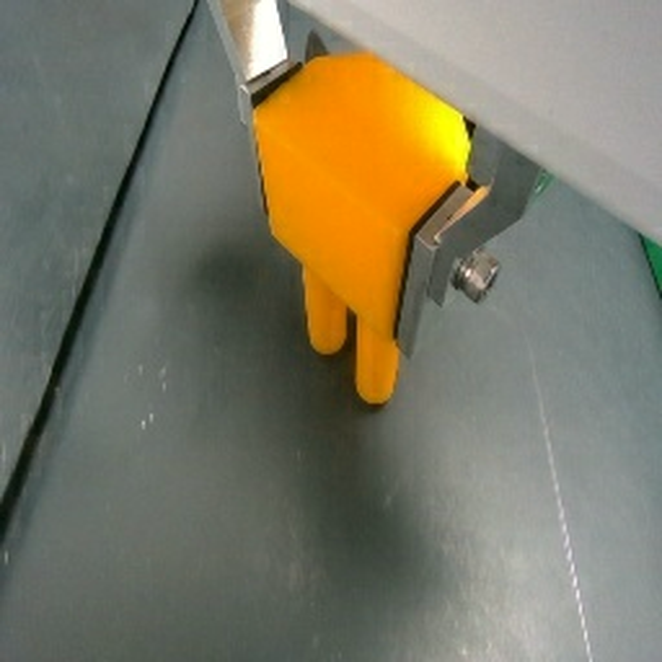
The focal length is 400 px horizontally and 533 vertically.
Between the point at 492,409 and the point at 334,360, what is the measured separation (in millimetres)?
81

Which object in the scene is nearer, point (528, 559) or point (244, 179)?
point (528, 559)

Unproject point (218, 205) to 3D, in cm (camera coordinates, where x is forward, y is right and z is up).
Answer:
(26.7, -7.0, 6.3)

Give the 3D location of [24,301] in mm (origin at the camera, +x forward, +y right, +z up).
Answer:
(206, -154, 12)

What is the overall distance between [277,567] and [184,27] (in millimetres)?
367

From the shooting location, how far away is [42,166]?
231mm

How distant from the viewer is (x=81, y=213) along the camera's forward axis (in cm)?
24.0

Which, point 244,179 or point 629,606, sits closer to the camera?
point 629,606

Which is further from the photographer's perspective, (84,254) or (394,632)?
(84,254)

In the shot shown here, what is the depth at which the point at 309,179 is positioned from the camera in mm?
136

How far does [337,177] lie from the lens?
5.02 inches

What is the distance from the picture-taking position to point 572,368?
0.205 meters

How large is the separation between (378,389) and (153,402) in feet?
0.378

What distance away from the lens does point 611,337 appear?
21.2 centimetres

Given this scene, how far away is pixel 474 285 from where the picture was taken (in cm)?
11.7

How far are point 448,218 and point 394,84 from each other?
0.183ft

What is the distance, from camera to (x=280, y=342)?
22.0 centimetres

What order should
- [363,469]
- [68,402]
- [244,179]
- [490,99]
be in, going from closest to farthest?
[490,99], [363,469], [68,402], [244,179]

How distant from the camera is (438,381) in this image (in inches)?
8.09

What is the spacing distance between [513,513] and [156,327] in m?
0.195

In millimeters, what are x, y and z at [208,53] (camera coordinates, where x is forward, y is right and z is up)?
(350, -101, 183)

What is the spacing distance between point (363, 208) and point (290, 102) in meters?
0.047

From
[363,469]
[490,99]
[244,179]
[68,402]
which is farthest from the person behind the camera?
[244,179]
